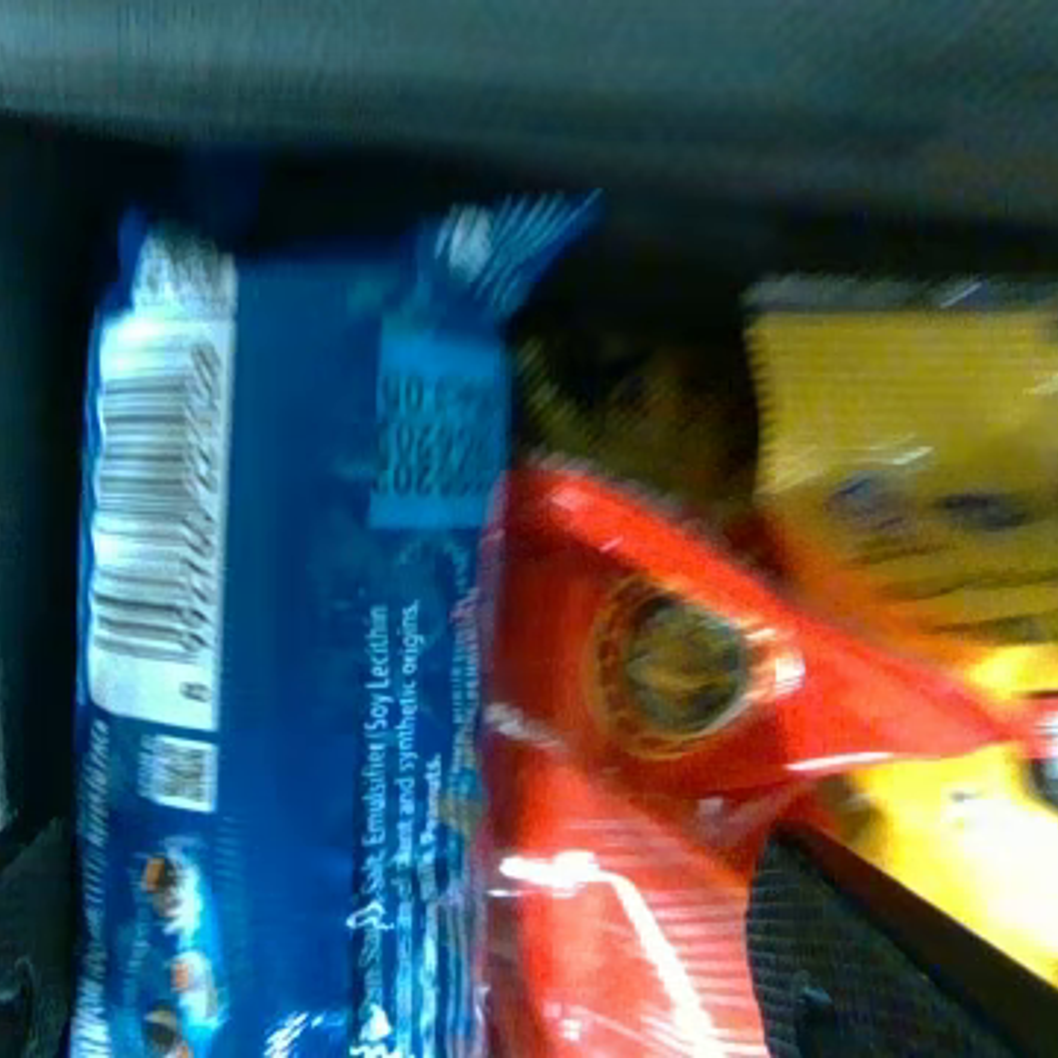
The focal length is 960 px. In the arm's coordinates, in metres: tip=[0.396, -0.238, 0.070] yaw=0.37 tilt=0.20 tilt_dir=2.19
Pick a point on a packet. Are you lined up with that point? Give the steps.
Packet: pixel (298, 395)
Spot straight below the gripper: (397, 865)
Error right in the image ≈ -0.011 m
Error up in the image ≈ 0.045 m
Image right, in the arm's axes = (cos(yaw), sin(yaw)) = (cos(0.37), sin(0.37)) = (0.932, 0.362)
Image up, in the arm's axes = (-sin(yaw), cos(yaw)) = (-0.362, 0.932)
Move = error right * image right + error up * image up = -0.011 * (0.932, 0.362) + 0.045 * (-0.362, 0.932) = (-0.027, 0.038) m
New position = tip + move = (0.396, -0.238) + (-0.027, 0.038) = (0.369, -0.200) m
Length of the move = sqrt((-0.027)^2 + 0.038^2) = 0.047 m
Lined up (within 0.02 m)? 0.047 >= 0.02, so no
